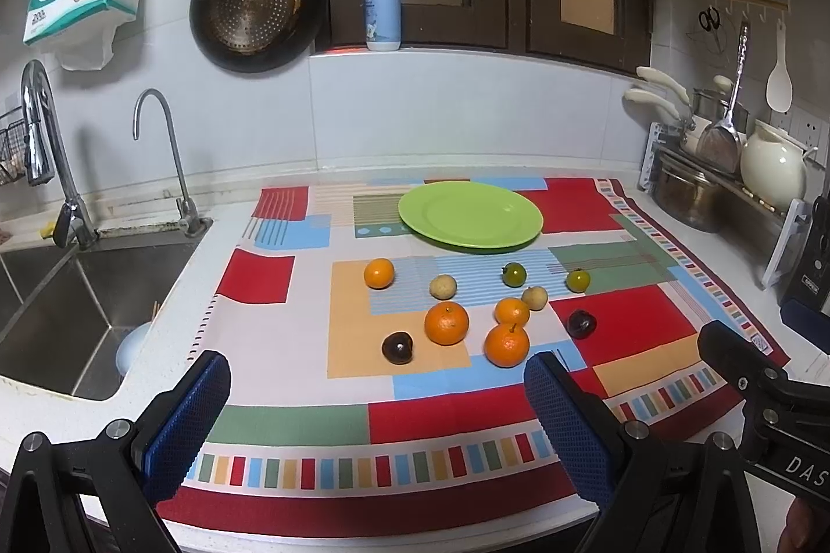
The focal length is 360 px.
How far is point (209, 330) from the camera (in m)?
0.325
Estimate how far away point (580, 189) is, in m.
0.615
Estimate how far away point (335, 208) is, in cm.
57.4
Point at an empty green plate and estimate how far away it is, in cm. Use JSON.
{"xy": [470, 215], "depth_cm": 53.7}
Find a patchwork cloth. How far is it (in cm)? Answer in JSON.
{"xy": [289, 341], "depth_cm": 33.1}
